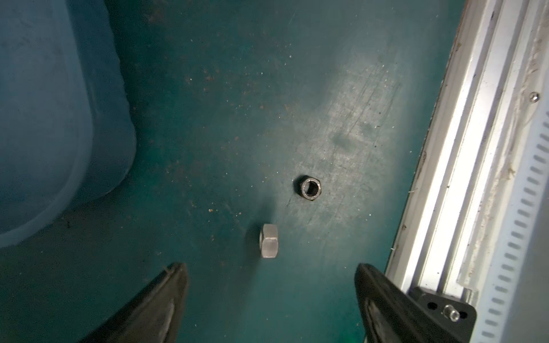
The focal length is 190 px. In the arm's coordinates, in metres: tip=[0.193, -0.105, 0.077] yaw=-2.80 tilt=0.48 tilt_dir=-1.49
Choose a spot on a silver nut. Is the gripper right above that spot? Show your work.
Silver nut: pixel (269, 245)
Where the gripper would land: (263, 238)
Gap right in the image ≈ 0.005 m
Gap up in the image ≈ -0.005 m
Image right, in the arm's axes = (cos(yaw), sin(yaw)) = (cos(-2.80), sin(-2.80)) = (-0.942, -0.335)
Image up, in the arm's axes = (-sin(yaw), cos(yaw)) = (0.335, -0.942)
Move = gap right × image right + gap up × image up = 0.005 × (-0.942, -0.335) + (-0.005) × (0.335, -0.942) = (-0.006, 0.003) m
Goal = tip + move = (0.193, -0.105) + (-0.006, 0.003) = (0.187, -0.102) m
Distance to move = √((-0.006)² + 0.003²) = 0.007 m
Lined up (within 0.02 m)? 0.007 < 0.02, so yes
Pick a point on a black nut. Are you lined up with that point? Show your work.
Black nut: pixel (308, 189)
Where the gripper would land: (263, 238)
Gap right in the image ≈ 0.042 m
Gap up in the image ≈ 0.031 m
Image right, in the arm's axes = (cos(yaw), sin(yaw)) = (cos(-2.80), sin(-2.80)) = (-0.942, -0.335)
Image up, in the arm's axes = (-sin(yaw), cos(yaw)) = (0.335, -0.942)
Move = gap right × image right + gap up × image up = 0.042 × (-0.942, -0.335) + 0.031 × (0.335, -0.942) = (-0.029, -0.043) m
Goal = tip + move = (0.193, -0.105) + (-0.029, -0.043) = (0.164, -0.148) m
Distance to move = √((-0.029)² + (-0.043)²) = 0.052 m
Lined up (within 0.02 m)? 0.052 ≥ 0.02, so no
